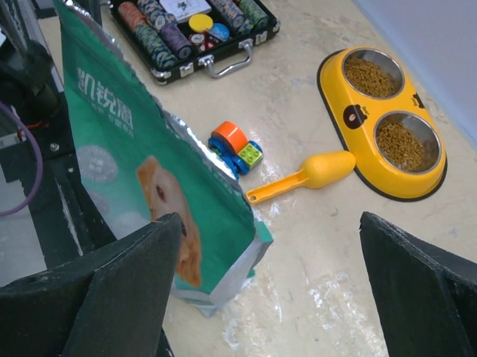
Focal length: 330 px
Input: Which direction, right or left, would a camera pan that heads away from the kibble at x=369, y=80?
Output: left
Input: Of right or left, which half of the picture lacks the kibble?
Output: left
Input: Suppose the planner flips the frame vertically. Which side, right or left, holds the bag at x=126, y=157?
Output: left
